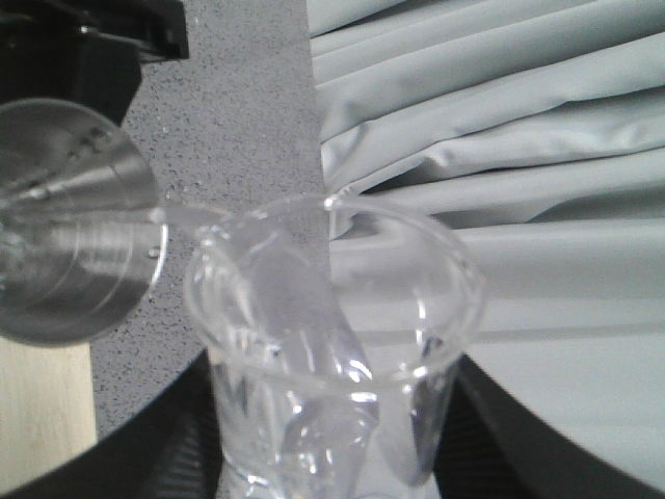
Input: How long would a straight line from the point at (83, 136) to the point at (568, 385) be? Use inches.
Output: 20 in
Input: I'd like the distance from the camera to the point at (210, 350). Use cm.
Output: 10 cm
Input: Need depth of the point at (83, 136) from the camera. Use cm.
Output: 11 cm
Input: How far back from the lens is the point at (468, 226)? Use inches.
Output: 20 in
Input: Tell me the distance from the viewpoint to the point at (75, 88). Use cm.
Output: 11 cm
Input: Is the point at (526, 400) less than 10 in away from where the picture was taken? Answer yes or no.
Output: no
